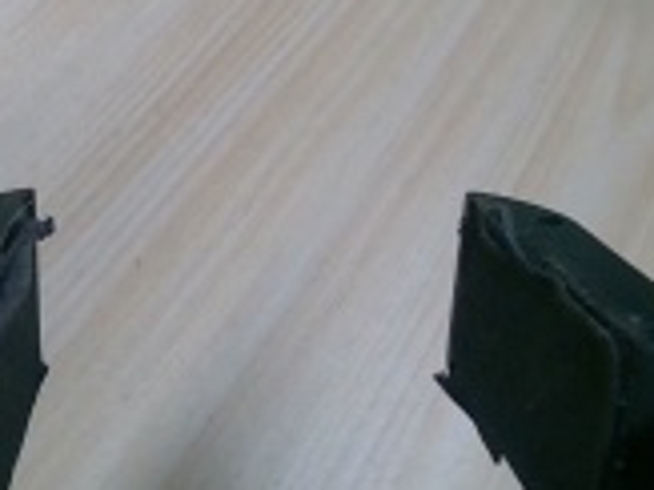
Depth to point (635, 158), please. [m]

0.215 metres.

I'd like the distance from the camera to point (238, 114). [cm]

18.3 centimetres.

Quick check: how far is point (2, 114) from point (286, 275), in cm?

6.4 centimetres.

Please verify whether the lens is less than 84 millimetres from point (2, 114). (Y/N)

N.

